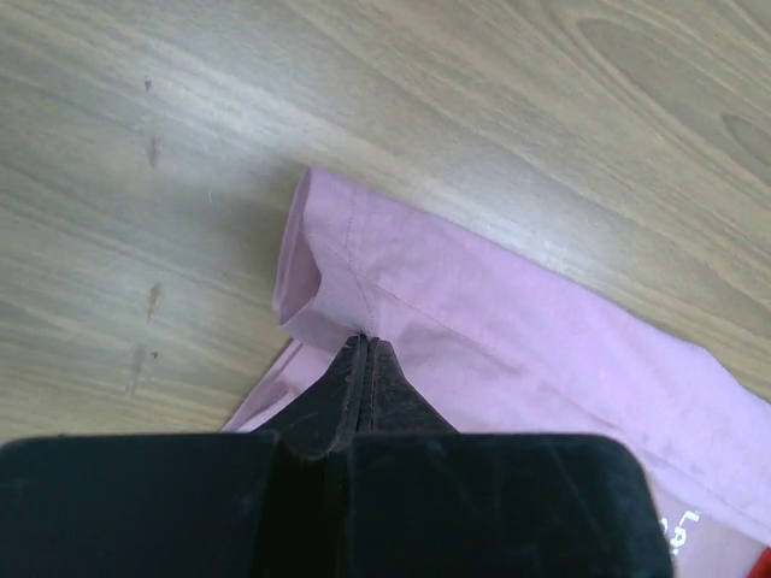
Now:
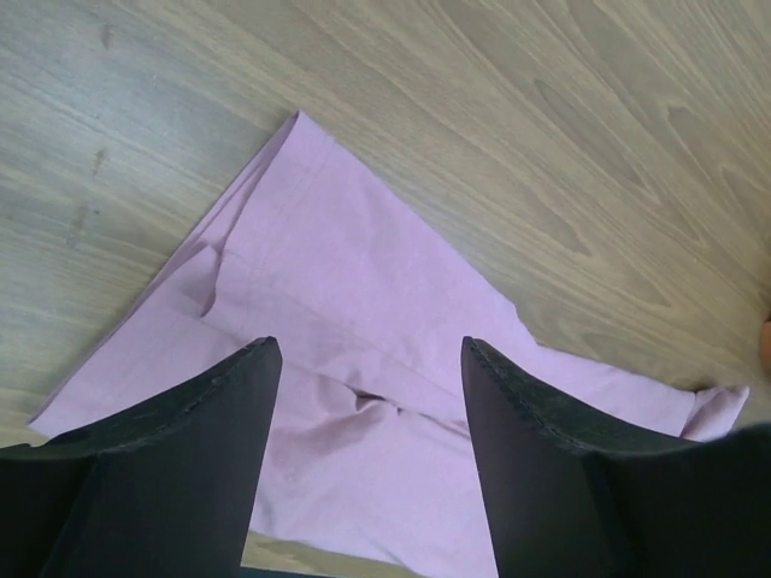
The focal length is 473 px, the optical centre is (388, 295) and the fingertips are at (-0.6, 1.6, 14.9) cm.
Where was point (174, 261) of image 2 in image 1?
[250, 402]
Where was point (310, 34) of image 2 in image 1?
[401, 107]
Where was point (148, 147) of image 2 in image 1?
[208, 276]
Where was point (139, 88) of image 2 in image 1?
[192, 209]
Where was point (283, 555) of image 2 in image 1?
out of view
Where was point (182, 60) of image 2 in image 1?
[240, 167]
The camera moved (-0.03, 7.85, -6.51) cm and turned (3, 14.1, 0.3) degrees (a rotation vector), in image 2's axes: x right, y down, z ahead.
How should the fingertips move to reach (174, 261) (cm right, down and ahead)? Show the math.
Same point in image 1: (250, 402)
Lens distortion: small
Without the rotation = (250, 402) rotated by (-3, -14.1, -0.3) degrees = (108, 443)
Disparity in y = 443 - 261 = 182 px
Pixels from centre = 443 - 295 = 148 px
Depth = (focal length × move down - pixels from centre × move ahead) / disparity = (473 × 7.85 - 148 × (-6.51)) / 182 = (3713.05 - (-963.48)) / 182 = 4676.53 / 182 = 25.7 cm
Right of the camera ≈ -11.8 cm
Down from the camera ≈ -1.9 cm
Offset = (right, down, depth) - fingertips = (-11.8, -1.9, 25.7) - (-0.6, 1.6, 14.9) = (-11.2, -3.5, 10.8) cm
If I closed now, would that point be between the fingertips? no
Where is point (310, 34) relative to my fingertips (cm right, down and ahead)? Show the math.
Same point in image 1: (401, 107)
Lens distortion: small
Without the rotation = (401, 107) rotated by (-3, -14.1, -0.3) degrees = (283, 131)
Disparity in y = 131 - 34 = 97 px
Pixels from centre = 131 - 295 = -164 px
Depth = (focal length × move down - pixels from centre × move ahead) / disparity = (473 × 7.85 - (-164) × (-6.51)) / 97 = (3713.05 - 1067.64) / 97 = 2645.41 / 97 = 27.3 cm
Right of the camera ≈ -4.6 cm
Down from the camera ≈ -15.3 cm
Offset = (right, down, depth) - fingertips = (-4.6, -15.3, 27.3) - (-0.6, 1.6, 14.9) = (-4.0, -16.9, 12.4) cm
If I closed now, would that point be between the fingertips? no
